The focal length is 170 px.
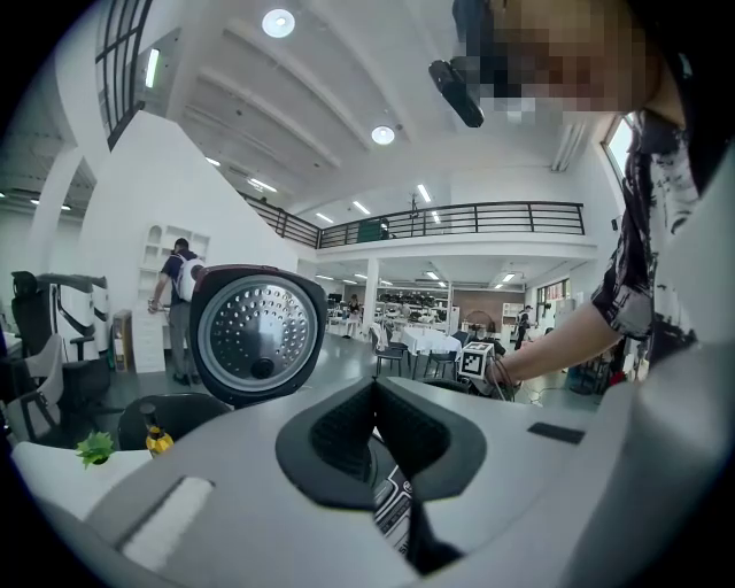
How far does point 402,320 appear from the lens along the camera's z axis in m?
4.139

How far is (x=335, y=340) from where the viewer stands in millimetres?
4681

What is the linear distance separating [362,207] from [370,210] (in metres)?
0.482

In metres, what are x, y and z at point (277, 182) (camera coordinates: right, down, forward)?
(-3.869, -4.578, 6.015)

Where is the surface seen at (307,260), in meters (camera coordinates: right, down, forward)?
(-2.108, -1.054, 5.564)

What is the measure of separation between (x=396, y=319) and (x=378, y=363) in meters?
1.854

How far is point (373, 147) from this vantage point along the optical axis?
15.788 feet

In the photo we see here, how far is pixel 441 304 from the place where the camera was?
165.79 inches

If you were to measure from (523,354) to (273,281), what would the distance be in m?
0.536

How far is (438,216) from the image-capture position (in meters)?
4.054

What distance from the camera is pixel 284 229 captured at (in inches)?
191.45

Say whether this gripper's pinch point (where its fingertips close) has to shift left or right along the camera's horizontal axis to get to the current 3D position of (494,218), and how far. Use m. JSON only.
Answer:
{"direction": "right", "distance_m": 2.859}

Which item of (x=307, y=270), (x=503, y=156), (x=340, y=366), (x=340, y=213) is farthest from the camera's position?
(x=340, y=213)

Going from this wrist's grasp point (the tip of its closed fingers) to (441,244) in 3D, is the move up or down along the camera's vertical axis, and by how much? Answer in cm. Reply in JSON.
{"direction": "up", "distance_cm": 113.7}

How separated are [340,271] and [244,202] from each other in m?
4.339

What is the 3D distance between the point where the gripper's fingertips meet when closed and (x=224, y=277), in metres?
0.271

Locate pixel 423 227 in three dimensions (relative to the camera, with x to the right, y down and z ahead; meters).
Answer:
(1.429, -1.714, 4.401)

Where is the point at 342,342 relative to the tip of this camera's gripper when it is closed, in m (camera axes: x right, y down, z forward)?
(-0.728, 1.307, 4.324)

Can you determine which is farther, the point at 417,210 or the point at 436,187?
the point at 436,187

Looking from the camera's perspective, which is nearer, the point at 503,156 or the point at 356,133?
the point at 503,156

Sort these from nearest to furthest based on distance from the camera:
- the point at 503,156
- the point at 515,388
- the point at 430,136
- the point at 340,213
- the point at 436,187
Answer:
the point at 515,388 → the point at 503,156 → the point at 430,136 → the point at 436,187 → the point at 340,213

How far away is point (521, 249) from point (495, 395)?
3873 millimetres

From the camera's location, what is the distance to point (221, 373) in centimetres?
23.4

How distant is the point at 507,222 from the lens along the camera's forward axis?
3.196 meters

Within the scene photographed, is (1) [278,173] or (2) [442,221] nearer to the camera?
(2) [442,221]

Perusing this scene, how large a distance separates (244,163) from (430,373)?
28.047ft

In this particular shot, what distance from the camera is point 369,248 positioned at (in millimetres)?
4740
